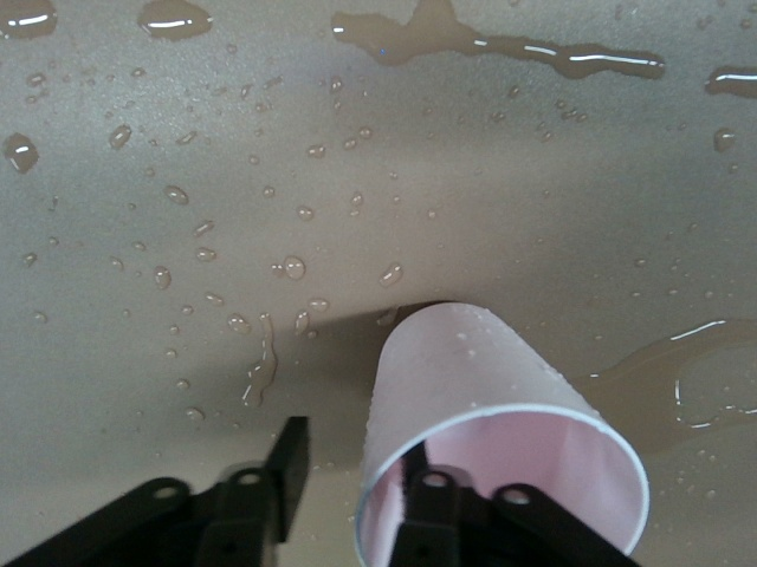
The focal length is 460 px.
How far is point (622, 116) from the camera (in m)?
0.16
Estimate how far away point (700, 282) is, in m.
0.19
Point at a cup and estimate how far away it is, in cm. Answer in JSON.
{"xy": [464, 386], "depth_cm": 11.7}
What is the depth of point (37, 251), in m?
0.17
